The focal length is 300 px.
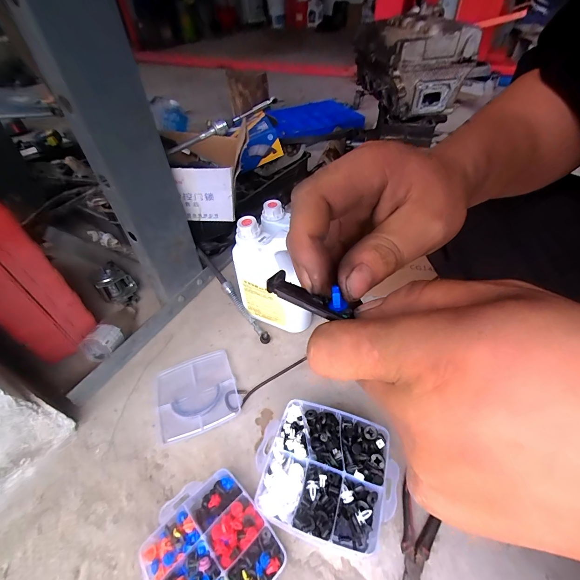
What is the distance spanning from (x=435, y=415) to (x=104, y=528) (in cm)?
58.0

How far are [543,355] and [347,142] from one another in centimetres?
110.8

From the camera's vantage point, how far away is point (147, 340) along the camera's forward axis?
66.9 cm

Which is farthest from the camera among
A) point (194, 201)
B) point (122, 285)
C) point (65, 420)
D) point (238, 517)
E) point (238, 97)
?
point (238, 97)

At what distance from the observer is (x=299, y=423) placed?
1.484 feet

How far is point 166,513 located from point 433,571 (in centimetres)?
37.5

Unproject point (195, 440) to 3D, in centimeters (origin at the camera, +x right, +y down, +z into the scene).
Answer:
(-16.7, 26.6, 53.1)

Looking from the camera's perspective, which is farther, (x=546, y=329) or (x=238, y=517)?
(x=238, y=517)

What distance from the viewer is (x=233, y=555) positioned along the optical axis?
400 mm

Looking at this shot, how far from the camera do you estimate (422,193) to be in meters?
0.15

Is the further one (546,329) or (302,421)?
(302,421)

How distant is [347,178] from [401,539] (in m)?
0.52

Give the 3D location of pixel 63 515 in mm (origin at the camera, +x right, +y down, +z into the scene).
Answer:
(-349, 347, 462)

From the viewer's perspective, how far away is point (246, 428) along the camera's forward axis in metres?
0.54

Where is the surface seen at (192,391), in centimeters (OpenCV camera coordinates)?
(-19.1, 20.1, 59.2)

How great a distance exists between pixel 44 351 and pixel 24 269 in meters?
0.18

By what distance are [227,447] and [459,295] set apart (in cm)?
52.2

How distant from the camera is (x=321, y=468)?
1.331 ft

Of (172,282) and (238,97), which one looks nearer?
(172,282)

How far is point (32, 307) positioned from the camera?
543mm

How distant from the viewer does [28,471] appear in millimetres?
493

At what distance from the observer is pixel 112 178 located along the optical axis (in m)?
0.50

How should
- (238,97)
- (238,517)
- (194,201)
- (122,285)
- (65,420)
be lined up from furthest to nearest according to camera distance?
(238,97)
(122,285)
(194,201)
(65,420)
(238,517)
